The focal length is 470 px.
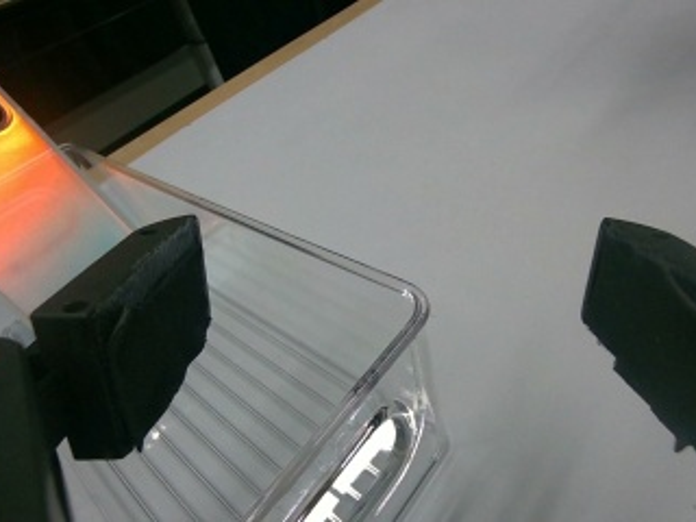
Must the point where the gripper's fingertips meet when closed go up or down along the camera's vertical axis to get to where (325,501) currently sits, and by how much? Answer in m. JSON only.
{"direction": "down", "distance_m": 0.065}

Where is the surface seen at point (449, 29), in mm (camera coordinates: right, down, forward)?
(103, -236, 476)

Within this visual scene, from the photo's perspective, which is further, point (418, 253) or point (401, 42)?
point (401, 42)

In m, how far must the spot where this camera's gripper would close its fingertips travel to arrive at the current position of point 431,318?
0.104

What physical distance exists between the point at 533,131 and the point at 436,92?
0.105 m

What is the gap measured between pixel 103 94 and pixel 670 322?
182.9 centimetres

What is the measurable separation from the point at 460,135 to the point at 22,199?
0.262 meters

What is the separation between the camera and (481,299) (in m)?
0.210

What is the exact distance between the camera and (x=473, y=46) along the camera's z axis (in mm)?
428

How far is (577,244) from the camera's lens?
21.9 centimetres

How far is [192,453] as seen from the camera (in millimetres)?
190

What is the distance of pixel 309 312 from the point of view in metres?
0.232

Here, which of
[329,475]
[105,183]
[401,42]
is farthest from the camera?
[401,42]

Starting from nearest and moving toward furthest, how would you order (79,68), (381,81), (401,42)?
(381,81) → (401,42) → (79,68)

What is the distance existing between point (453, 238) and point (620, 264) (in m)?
0.162

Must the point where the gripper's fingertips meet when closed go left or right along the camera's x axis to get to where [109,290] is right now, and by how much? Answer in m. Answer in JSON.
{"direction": "left", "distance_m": 0.050}

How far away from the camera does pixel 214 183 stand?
0.351m

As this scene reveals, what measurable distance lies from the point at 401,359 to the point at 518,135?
0.228 m

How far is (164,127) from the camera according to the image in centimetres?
51.5

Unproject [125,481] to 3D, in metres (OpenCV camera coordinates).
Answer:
(-0.088, 0.087, 0.187)

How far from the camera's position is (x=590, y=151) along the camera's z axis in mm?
268

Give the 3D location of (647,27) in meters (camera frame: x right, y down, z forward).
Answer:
(0.245, -0.192, 0.376)

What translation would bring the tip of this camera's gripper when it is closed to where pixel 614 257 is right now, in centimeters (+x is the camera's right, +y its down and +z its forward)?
(3.5, -0.3, -2.8)

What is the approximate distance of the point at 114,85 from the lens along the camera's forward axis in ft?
5.252

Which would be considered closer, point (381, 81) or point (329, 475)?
point (329, 475)

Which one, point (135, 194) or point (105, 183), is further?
point (105, 183)
